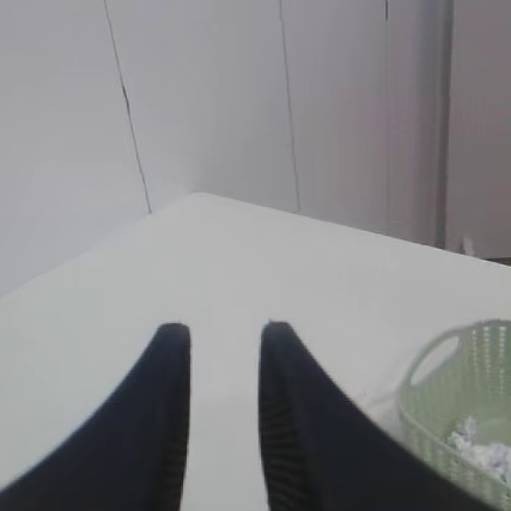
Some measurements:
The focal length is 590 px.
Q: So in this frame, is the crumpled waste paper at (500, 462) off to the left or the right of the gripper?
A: right
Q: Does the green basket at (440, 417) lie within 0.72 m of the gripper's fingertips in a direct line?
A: Yep
